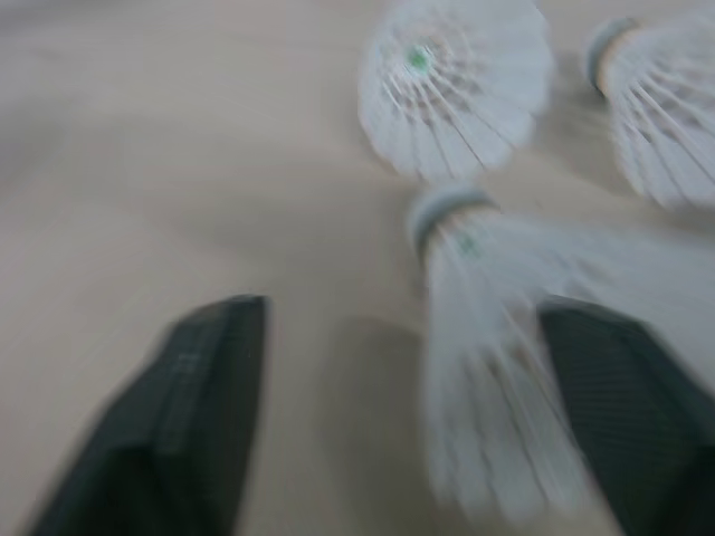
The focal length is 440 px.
* **farther object (pixel (597, 322) | pixel (363, 326)):** Pixel (363, 326)
* **pixel (429, 261) depth (from camera):** 0.125 m
* **pixel (600, 162) distance from lens:** 0.151 m
* **pixel (523, 441) observed depth:** 0.089 m
